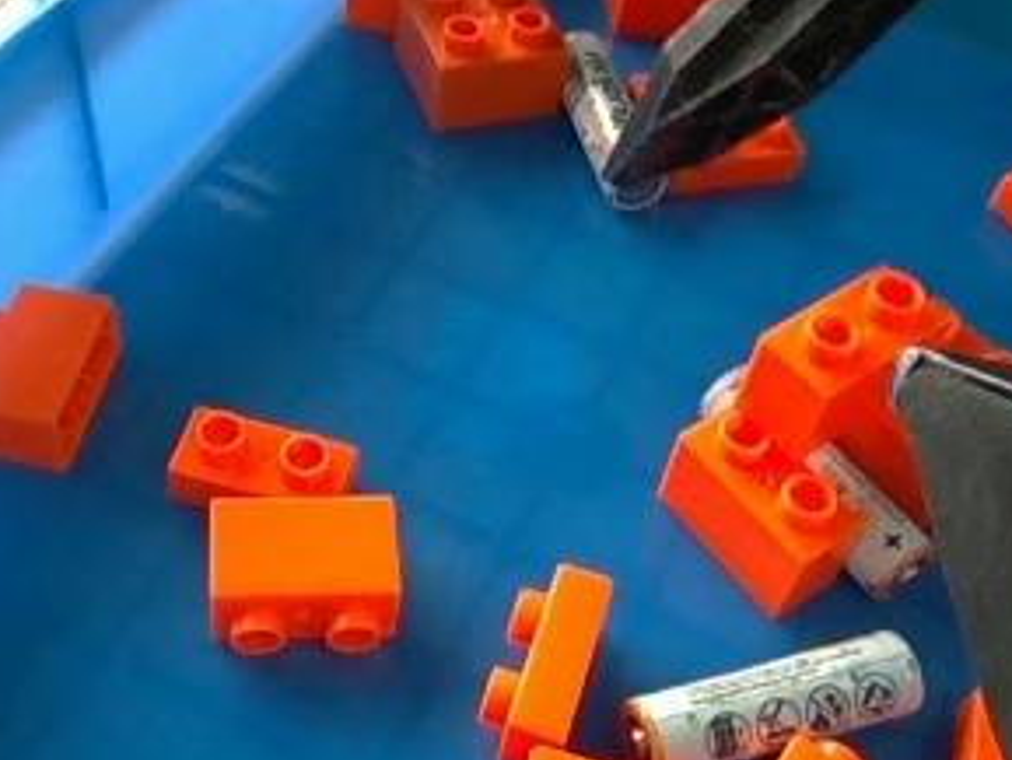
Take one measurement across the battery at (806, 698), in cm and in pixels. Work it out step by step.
Actual span ≈ 4.4 cm
Endpoints: (631, 745), (919, 669)
Span in the image = √((919 - 631)² + (745 - 669)²) = 298 px
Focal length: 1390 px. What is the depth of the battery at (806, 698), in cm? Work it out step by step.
Distance = focal length · actual span / span in the image = 1390 · 4.4 / 298 = 20.5 cm
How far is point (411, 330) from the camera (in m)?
0.265
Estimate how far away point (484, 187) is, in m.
0.289
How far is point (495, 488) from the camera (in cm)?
24.2
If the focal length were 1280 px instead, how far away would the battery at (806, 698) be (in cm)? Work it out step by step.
Distance = focal length · actual span / span in the image = 1280 · 4.4 / 298 = 18.9 cm
